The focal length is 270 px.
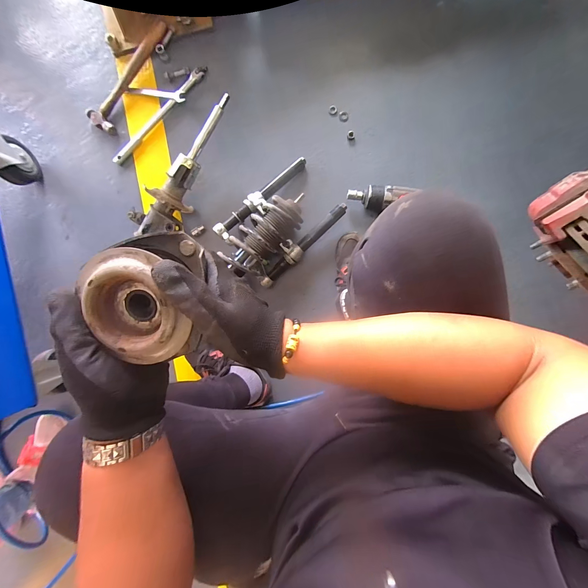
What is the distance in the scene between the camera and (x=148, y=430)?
258 mm

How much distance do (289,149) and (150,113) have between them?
41.2 cm

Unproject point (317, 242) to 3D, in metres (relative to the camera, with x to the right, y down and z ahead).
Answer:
(0.066, -0.144, 0.741)

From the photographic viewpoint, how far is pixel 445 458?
29.1 centimetres

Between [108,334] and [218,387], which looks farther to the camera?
[218,387]

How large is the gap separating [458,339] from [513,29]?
1028 millimetres

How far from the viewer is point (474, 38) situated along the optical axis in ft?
2.466

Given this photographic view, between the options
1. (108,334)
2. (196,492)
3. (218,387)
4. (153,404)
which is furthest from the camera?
(218,387)

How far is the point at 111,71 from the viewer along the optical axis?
77.1 cm

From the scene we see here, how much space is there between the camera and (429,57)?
771mm

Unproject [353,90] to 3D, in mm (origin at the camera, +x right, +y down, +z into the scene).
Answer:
(169, -580, 759)

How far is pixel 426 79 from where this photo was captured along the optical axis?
30.07 inches

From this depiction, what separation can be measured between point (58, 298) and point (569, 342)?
42.8 centimetres

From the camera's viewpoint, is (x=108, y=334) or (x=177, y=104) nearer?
(x=108, y=334)

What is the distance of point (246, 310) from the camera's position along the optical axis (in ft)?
0.747

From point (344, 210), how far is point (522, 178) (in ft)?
1.683

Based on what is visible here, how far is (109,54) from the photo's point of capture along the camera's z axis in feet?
2.525

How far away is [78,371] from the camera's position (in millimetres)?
214

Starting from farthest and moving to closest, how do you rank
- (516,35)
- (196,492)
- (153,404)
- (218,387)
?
(516,35)
(218,387)
(196,492)
(153,404)

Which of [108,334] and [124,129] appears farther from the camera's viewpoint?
[124,129]

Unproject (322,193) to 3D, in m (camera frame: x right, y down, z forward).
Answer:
(0.079, -0.284, 0.753)

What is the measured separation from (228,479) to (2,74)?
126.6 centimetres

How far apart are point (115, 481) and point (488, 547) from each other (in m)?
0.291
